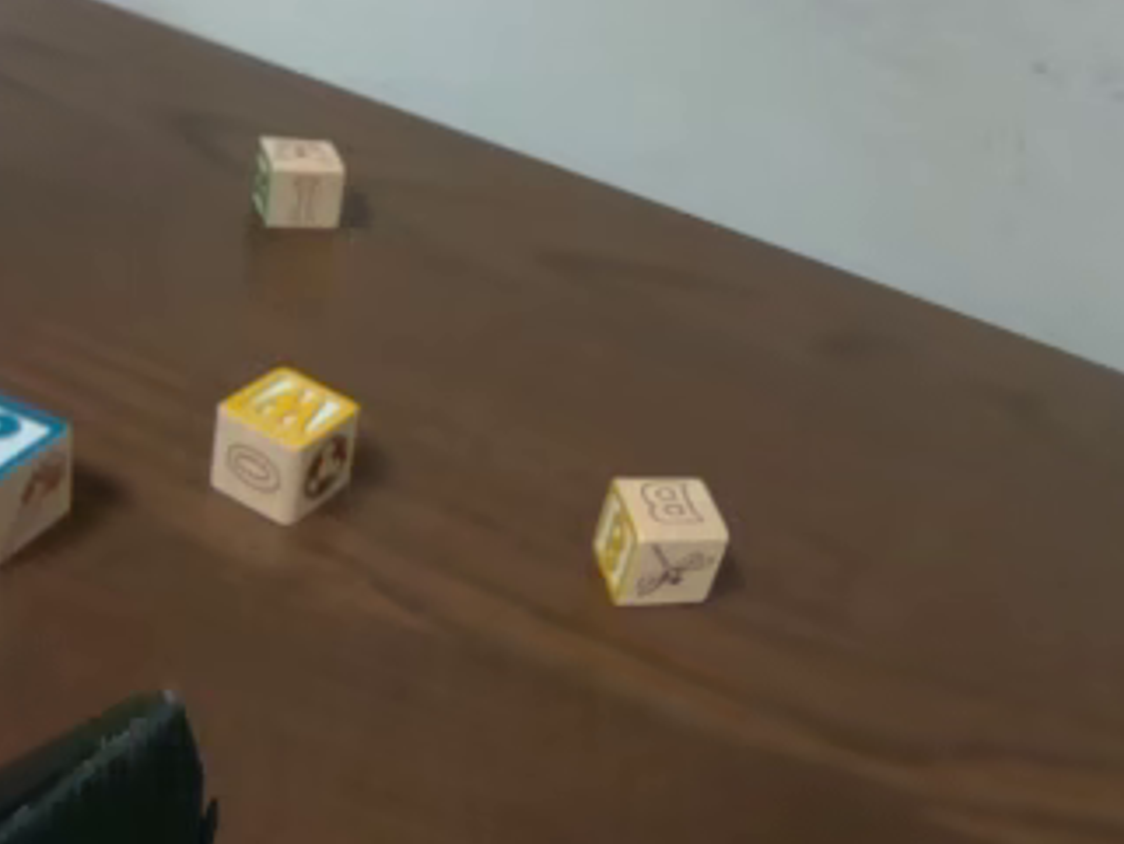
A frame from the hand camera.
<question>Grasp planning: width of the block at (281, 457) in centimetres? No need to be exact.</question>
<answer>roughly 4 cm</answer>
